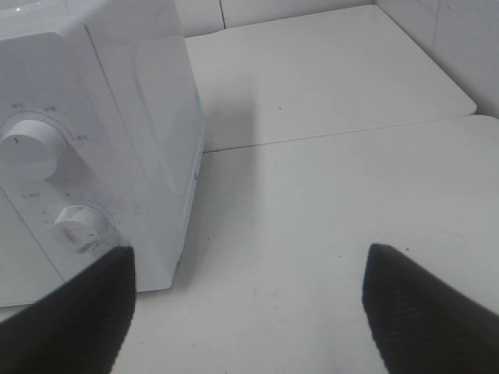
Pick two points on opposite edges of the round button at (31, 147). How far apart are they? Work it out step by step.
Actual size ≈ 3.9 cm
Edges: (19, 174), (43, 122)
Size in the image = √((43 - 19)² + (174 - 122)²) = 57 px
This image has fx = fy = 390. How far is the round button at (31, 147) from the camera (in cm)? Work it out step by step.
Distance from the camera = focal length × actual size / size in the image = 390 × 3.9 / 57 = 26.7 cm
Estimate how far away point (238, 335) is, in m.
0.326
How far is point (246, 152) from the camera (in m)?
0.553
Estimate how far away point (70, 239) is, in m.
0.295
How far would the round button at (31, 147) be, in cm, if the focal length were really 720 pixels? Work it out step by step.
Distance from the camera = focal length × actual size / size in the image = 720 × 3.9 / 57 = 49.3 cm
